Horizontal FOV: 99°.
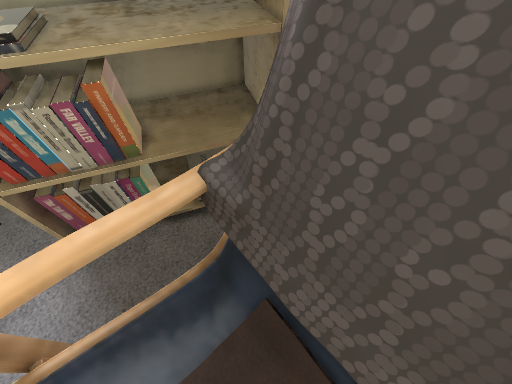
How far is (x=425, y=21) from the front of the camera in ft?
0.519

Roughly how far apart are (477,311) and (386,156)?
148 millimetres

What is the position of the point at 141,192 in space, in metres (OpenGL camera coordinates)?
(-0.382, -0.002, -0.734)

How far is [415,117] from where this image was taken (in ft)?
0.580

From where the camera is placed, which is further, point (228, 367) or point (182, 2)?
point (182, 2)

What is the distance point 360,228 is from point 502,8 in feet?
0.605

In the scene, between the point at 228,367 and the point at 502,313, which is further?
the point at 228,367

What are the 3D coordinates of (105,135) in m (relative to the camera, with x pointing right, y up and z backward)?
(-0.376, 0.141, -0.549)

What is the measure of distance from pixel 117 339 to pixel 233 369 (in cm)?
18.9

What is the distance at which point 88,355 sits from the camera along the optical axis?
1.076 feet

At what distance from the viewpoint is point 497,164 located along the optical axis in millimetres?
153

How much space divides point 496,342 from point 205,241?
0.752m

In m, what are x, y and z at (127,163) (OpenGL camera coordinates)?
(-0.358, 0.079, -0.612)

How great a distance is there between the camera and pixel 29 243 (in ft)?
2.707

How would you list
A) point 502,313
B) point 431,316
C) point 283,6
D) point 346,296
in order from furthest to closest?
1. point 283,6
2. point 346,296
3. point 431,316
4. point 502,313

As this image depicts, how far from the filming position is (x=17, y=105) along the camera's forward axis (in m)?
0.444

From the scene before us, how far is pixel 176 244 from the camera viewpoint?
0.816 metres

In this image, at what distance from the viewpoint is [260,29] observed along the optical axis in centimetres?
46.7

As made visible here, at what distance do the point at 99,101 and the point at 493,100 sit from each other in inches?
24.81

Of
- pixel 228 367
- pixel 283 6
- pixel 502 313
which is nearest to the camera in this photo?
pixel 502 313

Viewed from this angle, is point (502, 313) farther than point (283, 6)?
No

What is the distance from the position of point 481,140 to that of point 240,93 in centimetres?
78.4

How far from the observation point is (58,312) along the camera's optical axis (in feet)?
2.243
